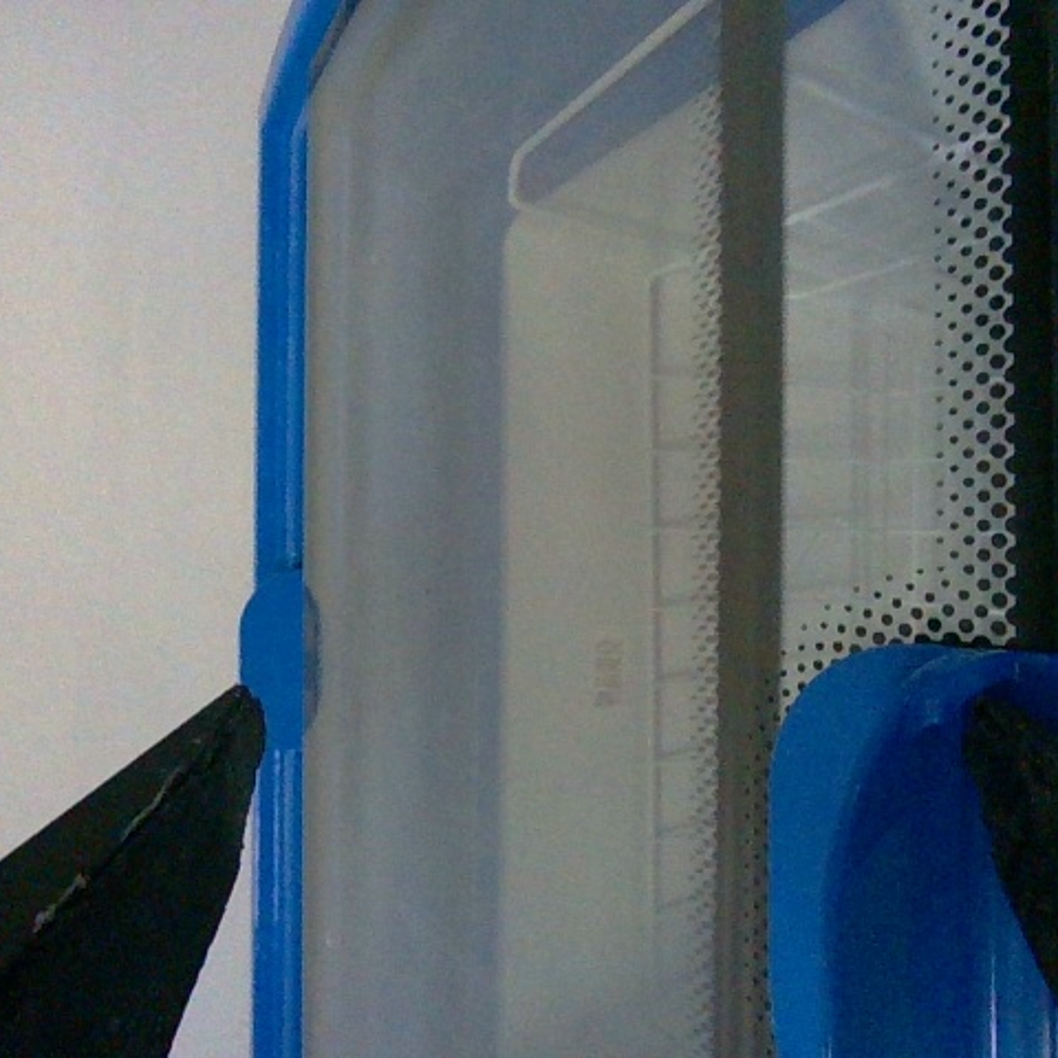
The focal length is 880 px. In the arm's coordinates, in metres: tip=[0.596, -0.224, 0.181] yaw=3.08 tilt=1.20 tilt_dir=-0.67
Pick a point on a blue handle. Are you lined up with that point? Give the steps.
Blue handle: pixel (895, 858)
Where the gripper would land, going straight down: (768, 716)
Offset right in the picture ≈ 0.019 m
Offset up in the picture ≈ -0.013 m
Picture right, in the arm's axes = (cos(yaw), sin(yaw)) = (cos(3.08), sin(3.08)) = (-0.998, 0.062)
Picture up, in the arm's axes = (-sin(yaw), cos(yaw)) = (-0.062, -0.998)
Move = offset right · picture right + offset up · picture up = 0.019 · (-0.998, 0.062) + (-0.013) · (-0.062, -0.998) = (-0.018, 0.014) m
Target = tip + move = (0.596, -0.224) + (-0.018, 0.014) = (0.578, -0.210) m
Length of the move = √((-0.018)² + 0.014²) = 0.023 m
Lined up (within 0.02 m)? 0.023 ≥ 0.02, so no
